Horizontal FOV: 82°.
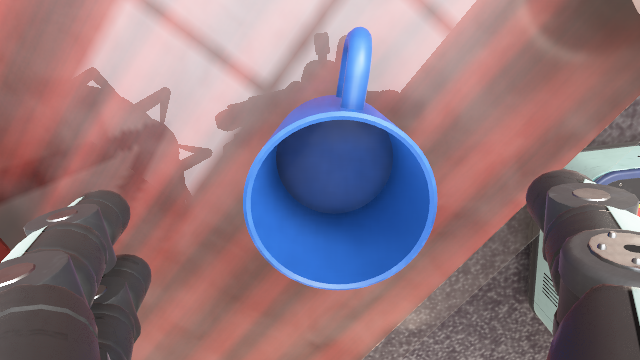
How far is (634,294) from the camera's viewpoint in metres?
0.071

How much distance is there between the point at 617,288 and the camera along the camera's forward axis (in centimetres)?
7.4

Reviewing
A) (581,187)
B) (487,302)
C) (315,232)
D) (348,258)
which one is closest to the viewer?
(581,187)

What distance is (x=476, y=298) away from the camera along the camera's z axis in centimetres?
122.2

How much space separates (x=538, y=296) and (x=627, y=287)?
1.211 metres

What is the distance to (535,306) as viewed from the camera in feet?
3.640

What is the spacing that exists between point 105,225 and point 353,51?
0.391 feet

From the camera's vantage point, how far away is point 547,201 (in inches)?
4.91

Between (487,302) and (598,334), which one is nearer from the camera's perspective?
(598,334)

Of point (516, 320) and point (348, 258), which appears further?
point (516, 320)

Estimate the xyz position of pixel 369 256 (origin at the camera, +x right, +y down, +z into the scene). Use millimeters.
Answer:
(27, 42, 201)

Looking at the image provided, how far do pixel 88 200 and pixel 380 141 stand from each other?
16.7cm

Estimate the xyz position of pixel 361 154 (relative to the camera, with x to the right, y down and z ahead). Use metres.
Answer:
(0.028, -0.017, 0.245)

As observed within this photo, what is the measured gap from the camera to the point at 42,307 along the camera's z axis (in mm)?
71

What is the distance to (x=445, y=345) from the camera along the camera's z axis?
1.288 meters

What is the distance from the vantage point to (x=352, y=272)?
193 mm

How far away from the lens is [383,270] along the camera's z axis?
0.605 feet

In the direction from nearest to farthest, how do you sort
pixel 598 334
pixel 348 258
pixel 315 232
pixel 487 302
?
pixel 598 334, pixel 348 258, pixel 315 232, pixel 487 302

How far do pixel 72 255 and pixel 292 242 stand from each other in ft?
0.395

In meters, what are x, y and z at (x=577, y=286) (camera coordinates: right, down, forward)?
(0.058, 0.024, 0.083)

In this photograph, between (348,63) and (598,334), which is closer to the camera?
(598,334)

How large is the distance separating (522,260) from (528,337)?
0.316 m

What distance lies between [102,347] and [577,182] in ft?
0.538
